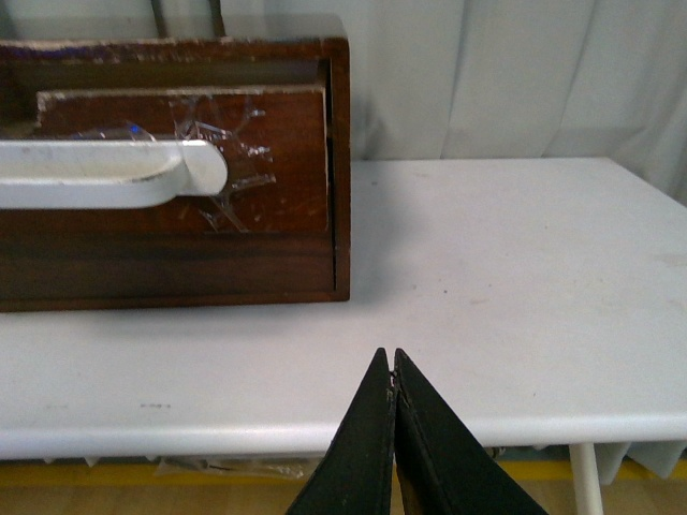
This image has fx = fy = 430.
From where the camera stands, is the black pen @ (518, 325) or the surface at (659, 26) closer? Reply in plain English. This photo doesn't show any black pen.
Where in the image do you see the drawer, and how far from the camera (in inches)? (279, 150), 9.1 inches
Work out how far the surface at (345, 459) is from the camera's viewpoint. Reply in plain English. Maybe 2.6 inches.
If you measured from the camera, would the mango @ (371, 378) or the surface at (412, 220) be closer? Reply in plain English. I can't find the mango in this picture.
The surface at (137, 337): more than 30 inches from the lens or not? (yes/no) no
